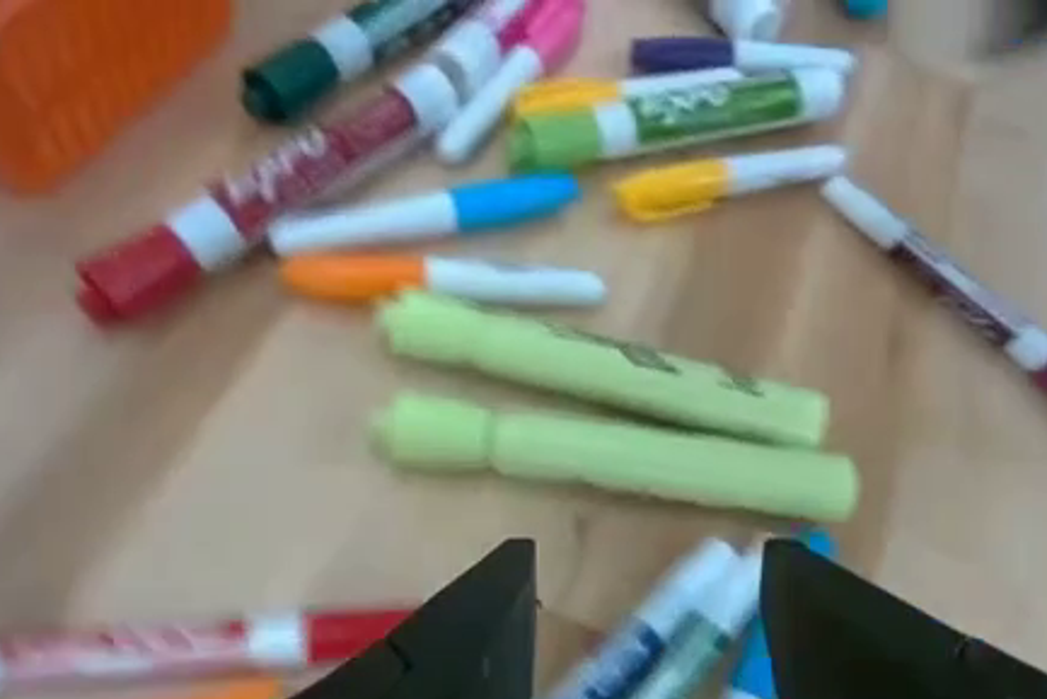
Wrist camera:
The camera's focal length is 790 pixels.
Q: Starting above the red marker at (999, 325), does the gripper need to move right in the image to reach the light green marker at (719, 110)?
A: no
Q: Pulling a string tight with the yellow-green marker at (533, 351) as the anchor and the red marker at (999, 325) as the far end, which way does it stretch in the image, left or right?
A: right
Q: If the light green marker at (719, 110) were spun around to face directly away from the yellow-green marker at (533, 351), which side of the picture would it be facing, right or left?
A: right
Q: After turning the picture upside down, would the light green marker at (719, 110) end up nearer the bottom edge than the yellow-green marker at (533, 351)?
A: yes
